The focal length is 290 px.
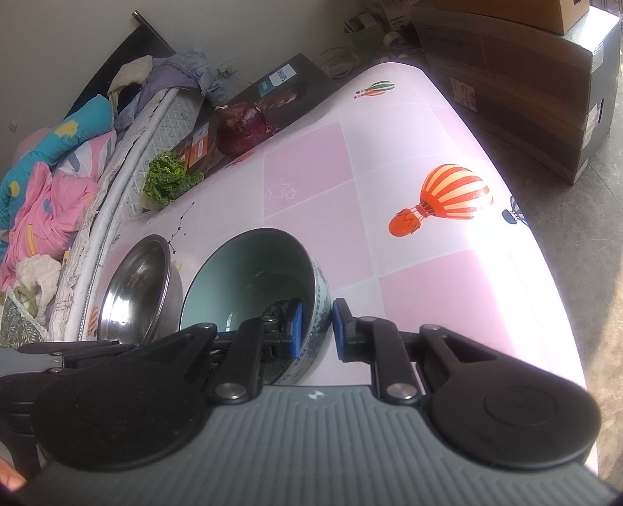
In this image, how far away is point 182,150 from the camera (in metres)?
0.699

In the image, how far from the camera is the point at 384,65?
1.197 feet

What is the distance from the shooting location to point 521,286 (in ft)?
0.485

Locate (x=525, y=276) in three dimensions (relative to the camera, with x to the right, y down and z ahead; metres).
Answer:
(0.137, 0.026, 0.152)

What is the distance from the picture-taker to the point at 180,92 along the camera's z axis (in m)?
1.190

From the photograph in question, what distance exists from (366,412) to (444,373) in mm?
26

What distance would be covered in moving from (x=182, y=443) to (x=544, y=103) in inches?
30.55

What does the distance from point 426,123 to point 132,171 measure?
880mm

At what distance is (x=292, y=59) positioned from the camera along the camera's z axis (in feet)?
2.130

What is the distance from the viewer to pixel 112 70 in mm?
1208

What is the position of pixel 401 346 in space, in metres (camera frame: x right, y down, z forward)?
(0.025, 0.031, 0.077)

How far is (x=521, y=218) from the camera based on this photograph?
0.187 metres

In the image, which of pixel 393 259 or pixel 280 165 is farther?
pixel 280 165

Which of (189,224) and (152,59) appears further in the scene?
(152,59)

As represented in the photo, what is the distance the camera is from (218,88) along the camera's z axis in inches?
50.99

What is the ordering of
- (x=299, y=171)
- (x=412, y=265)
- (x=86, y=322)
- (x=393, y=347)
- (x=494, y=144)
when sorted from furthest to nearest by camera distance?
1. (x=494, y=144)
2. (x=86, y=322)
3. (x=299, y=171)
4. (x=412, y=265)
5. (x=393, y=347)

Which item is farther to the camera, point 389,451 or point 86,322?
point 86,322

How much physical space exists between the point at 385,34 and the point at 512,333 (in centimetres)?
142.1

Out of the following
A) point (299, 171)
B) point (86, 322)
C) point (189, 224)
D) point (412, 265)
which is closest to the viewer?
point (412, 265)

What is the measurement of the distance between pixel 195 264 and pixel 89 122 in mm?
1035

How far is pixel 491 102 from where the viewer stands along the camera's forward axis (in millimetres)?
626

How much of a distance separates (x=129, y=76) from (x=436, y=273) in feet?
5.713

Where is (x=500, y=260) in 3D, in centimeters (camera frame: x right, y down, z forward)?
(12.0, 1.5, 16.1)
